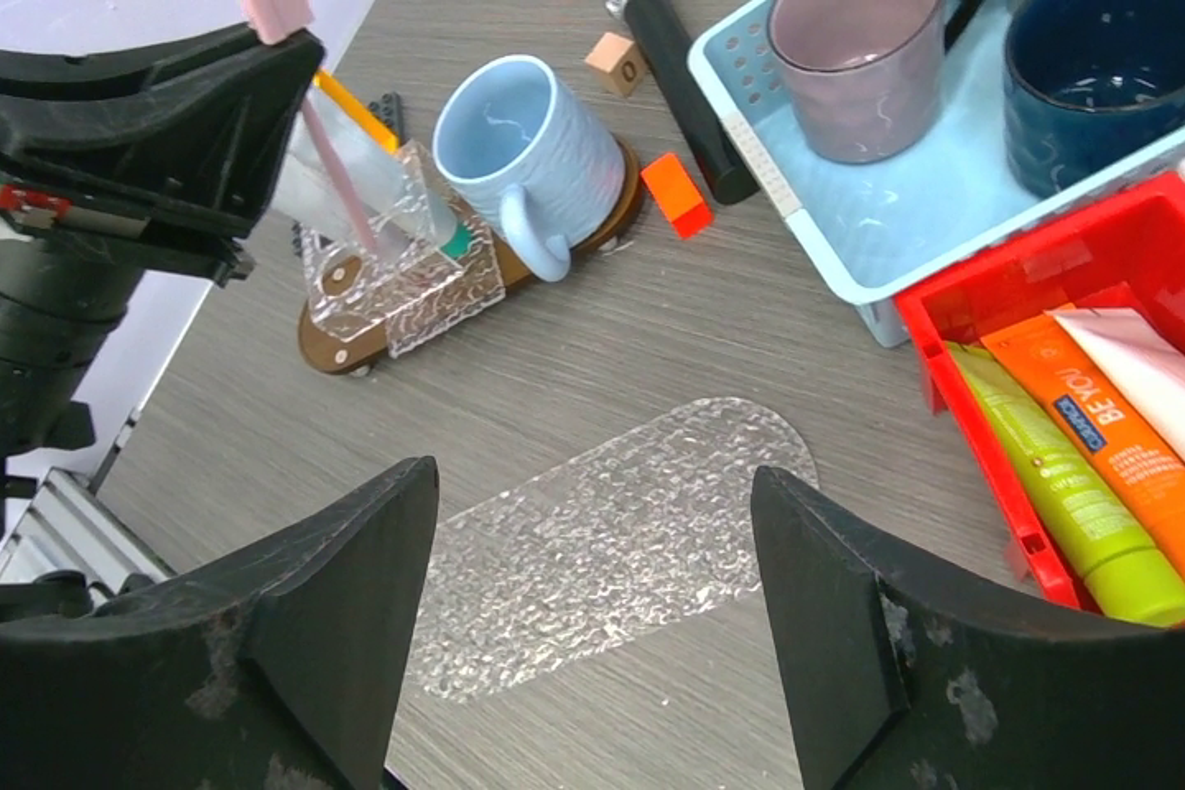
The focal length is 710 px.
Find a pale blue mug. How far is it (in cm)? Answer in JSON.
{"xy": [529, 155], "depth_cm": 41.1}
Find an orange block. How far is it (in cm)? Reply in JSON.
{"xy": [669, 181], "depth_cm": 46.9}
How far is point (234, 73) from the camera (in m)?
0.27
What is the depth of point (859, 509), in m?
0.38
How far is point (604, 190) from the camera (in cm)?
46.0
